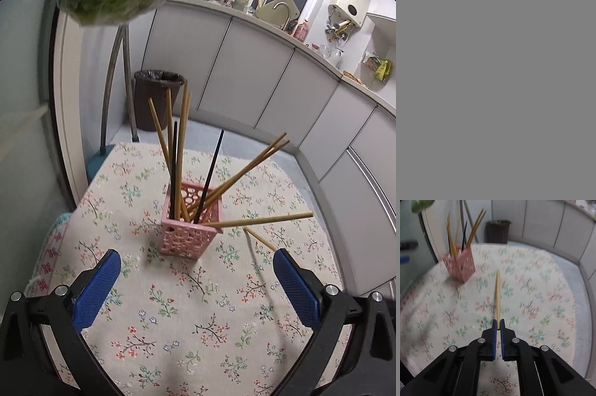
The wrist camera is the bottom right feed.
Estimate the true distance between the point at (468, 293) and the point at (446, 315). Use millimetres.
93
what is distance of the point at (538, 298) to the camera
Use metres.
0.252
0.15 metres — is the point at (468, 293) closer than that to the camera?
no
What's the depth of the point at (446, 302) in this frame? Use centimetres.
25.2
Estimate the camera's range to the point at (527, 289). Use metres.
0.271
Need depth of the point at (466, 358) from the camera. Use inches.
1.9
